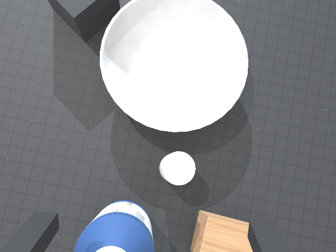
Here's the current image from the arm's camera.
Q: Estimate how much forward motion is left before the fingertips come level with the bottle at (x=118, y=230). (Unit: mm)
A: 39 millimeters.
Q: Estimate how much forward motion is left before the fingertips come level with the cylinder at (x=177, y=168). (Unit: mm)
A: 116 millimeters.
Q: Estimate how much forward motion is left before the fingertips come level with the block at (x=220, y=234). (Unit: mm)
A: 100 millimeters.
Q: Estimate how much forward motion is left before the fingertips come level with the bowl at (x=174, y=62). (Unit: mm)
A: 206 millimeters.
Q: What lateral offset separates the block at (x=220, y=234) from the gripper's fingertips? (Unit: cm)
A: 5.5 centimeters right.
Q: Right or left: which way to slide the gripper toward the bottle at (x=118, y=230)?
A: Left.
